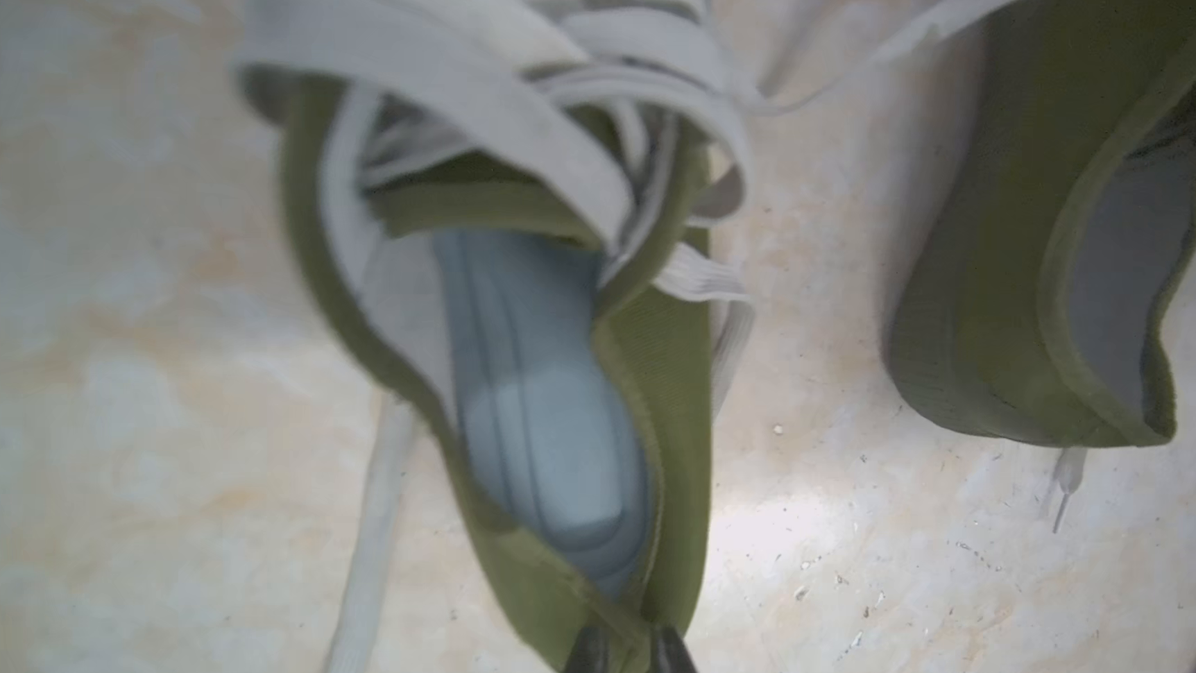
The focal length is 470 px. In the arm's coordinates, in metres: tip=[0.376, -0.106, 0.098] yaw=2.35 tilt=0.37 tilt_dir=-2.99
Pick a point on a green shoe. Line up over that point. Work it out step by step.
Green shoe: at (1124, 58)
Where the gripper would land: (564, 480)
Gap right in the image: about 0.137 m
Gap up in the image: about 0.120 m
Image right, in the arm's axes = (cos(yaw), sin(yaw)) = (cos(2.35), sin(2.35)) = (-0.703, 0.711)
Image up, in the arm's axes = (-sin(yaw), cos(yaw)) = (-0.711, -0.703)
Move = gap right * image right + gap up * image up = 0.137 * (-0.703, 0.711) + 0.120 * (-0.711, -0.703) = (-0.182, 0.013) m
Target = tip + move = (0.376, -0.106) + (-0.182, 0.013) = (0.194, -0.093) m
Distance to move = sqrt((-0.182)^2 + 0.013^2) = 0.182 m
Already lined up (within 0.02 m)? 0.182 >= 0.02, so no
